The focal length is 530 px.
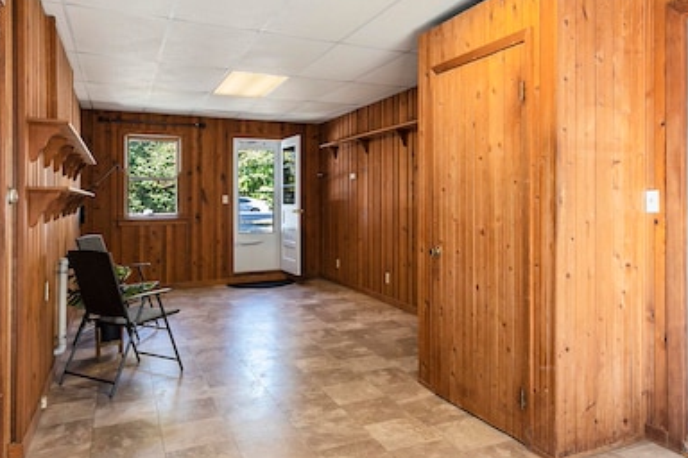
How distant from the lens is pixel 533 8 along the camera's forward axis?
257 centimetres

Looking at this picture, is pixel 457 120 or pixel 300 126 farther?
pixel 300 126

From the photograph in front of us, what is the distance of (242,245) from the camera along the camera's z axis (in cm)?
823

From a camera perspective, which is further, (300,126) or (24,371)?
(300,126)

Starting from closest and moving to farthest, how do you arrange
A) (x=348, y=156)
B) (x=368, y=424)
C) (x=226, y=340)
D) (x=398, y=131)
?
(x=368, y=424)
(x=226, y=340)
(x=398, y=131)
(x=348, y=156)

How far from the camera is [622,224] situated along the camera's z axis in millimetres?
2648

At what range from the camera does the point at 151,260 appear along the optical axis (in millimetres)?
7764

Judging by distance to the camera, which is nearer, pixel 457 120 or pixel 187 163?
pixel 457 120

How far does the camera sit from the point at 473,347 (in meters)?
3.14

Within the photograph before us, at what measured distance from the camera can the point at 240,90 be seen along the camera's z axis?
6053 mm

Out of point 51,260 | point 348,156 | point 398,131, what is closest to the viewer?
point 51,260

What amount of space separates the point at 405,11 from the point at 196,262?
5606mm

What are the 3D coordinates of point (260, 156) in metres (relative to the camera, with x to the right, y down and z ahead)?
(-1.26, -1.15, 8.33)

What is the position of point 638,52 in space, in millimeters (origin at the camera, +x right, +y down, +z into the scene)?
(1575, -942, 2623)

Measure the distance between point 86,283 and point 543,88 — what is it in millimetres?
3296

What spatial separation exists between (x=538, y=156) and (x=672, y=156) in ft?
2.28

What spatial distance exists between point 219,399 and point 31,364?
1073mm

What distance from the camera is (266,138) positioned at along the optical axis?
8.25 meters

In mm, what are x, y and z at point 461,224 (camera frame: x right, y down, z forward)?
(746, -32, 3244)

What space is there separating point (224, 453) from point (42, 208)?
1748 millimetres

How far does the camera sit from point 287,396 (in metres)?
3.58

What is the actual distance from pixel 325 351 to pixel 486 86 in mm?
2650

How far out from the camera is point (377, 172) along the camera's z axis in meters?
6.81
